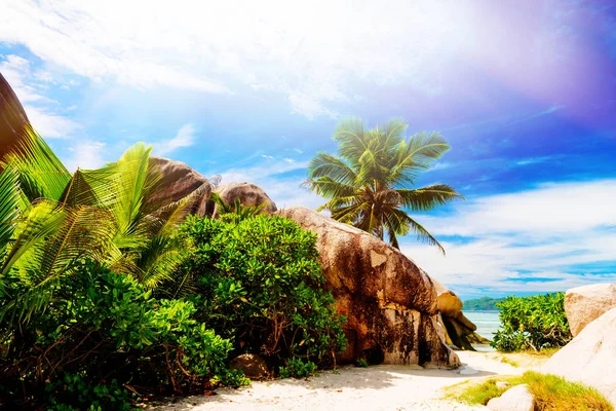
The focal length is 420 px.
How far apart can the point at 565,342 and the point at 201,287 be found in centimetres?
1124

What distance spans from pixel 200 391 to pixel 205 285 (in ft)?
7.55

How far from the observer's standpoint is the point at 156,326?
586 cm

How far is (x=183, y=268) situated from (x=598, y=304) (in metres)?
10.7

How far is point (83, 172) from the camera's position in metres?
6.20

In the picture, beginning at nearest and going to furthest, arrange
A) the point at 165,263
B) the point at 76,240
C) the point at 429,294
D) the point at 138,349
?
the point at 76,240
the point at 138,349
the point at 165,263
the point at 429,294

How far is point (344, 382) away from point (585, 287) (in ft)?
26.5

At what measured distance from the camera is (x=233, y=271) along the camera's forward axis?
8.87 meters

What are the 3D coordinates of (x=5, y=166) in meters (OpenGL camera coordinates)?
(-3.79, 0.48, -5.32)

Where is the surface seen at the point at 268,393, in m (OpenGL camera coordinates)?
(-0.67, -3.16, -7.18)

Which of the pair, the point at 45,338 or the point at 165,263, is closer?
the point at 45,338

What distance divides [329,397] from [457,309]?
13550 mm

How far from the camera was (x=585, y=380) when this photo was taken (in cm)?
595

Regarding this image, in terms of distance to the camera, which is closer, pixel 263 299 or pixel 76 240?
pixel 76 240

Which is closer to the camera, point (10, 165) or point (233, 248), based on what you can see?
point (10, 165)

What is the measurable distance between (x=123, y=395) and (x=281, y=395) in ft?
8.33

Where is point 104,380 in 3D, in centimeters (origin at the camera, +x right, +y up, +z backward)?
(-290, -249, -605)

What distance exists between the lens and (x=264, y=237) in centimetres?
920

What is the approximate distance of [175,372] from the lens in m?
6.87

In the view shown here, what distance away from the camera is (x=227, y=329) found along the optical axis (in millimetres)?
8867

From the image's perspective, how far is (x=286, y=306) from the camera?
888 cm

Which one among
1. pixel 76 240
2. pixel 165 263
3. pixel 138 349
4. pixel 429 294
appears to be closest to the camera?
pixel 76 240

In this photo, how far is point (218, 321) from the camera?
28.7 ft
